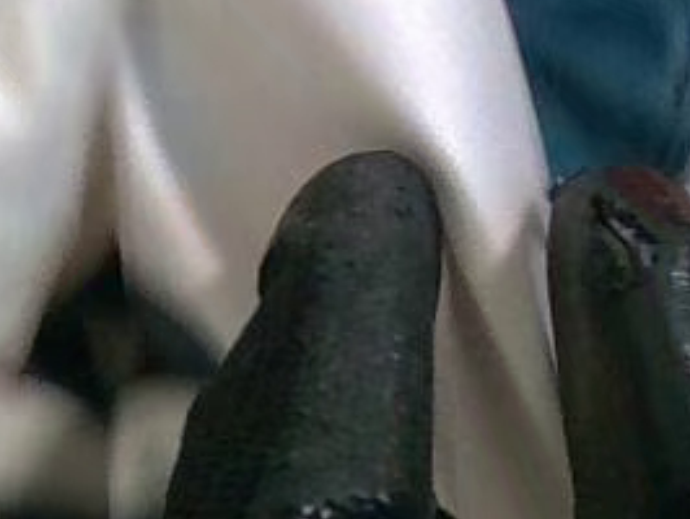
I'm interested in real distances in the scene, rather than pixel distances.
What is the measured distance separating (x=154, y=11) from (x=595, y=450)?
0.07m

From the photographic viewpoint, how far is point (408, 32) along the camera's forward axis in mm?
106

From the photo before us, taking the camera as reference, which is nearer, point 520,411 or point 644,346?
point 644,346

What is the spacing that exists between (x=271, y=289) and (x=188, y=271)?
0.04m

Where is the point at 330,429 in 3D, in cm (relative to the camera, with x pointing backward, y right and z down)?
(-6.4, -0.1, 1.0)

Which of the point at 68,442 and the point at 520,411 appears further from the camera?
the point at 68,442

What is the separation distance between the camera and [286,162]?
109 millimetres

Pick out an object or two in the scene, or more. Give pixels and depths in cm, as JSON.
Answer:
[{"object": "white cloth", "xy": [483, 214], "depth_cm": 9.8}]

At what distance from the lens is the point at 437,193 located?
9.9cm

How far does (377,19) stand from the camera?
0.11 metres

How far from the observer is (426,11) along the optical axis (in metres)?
0.11

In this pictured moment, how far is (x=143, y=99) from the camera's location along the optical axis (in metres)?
0.12

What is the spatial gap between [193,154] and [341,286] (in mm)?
47

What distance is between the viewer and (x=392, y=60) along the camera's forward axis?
104mm

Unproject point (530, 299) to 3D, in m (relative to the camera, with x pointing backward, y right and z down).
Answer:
(-0.099, 0.017, 0.004)

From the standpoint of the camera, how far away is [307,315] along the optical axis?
71 millimetres

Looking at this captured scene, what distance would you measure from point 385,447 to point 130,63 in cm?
7.0
